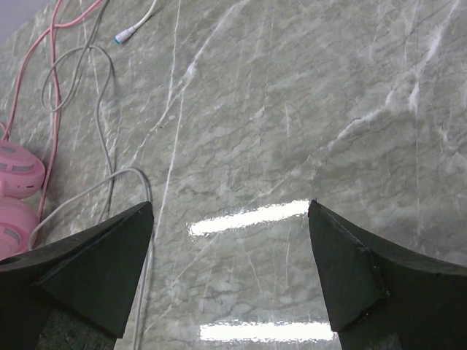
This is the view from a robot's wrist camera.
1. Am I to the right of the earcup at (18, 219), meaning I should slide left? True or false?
True.
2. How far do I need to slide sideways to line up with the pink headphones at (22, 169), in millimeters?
281 mm left.
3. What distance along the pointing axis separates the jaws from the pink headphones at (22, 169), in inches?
6.3 in.
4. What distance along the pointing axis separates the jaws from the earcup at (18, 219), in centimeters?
10.4 cm.
